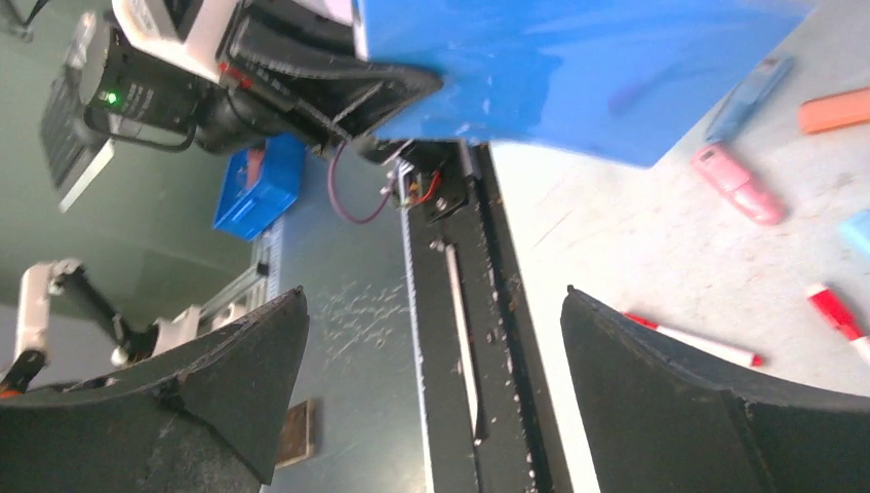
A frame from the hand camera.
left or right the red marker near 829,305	Right.
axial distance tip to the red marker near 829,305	2.7 inches.
